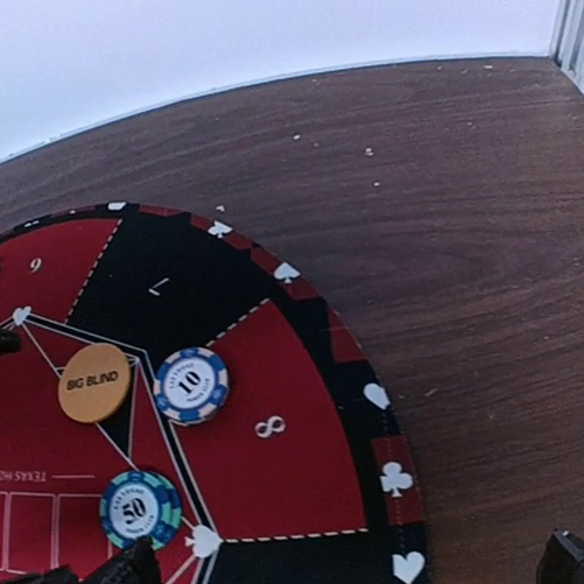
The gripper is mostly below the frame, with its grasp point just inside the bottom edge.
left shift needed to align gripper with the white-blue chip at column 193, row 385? Yes
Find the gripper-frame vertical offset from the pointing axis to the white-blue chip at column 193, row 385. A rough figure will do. Go 0.03 m down.
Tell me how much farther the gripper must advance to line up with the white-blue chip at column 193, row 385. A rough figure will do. The white-blue chip at column 193, row 385 is 0.13 m ahead.
